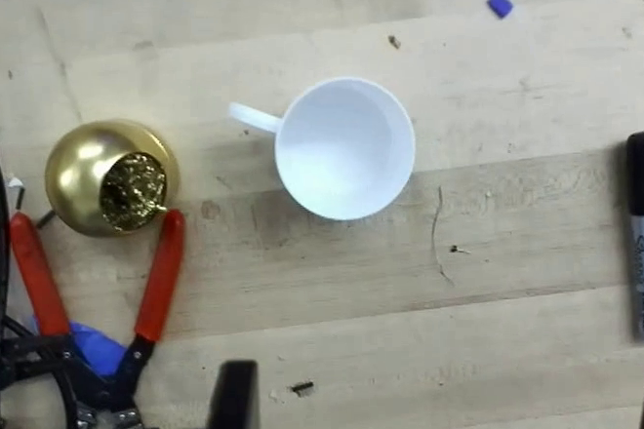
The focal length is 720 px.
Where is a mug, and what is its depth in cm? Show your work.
Pixel: (343, 147)
Edge pixels: (275, 166), (414, 132)
Apparent span = √((414 - 275)² + (166 - 132)²) = 143 px
True span ≈ 7.4 cm
Distance = focal length · true span / apparent span = 720 · 7.4 / 143 = 37.3 cm
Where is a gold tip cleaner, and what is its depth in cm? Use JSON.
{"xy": [109, 177], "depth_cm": 39.0}
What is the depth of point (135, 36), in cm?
43.3
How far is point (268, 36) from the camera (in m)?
0.435
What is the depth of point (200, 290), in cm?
47.2
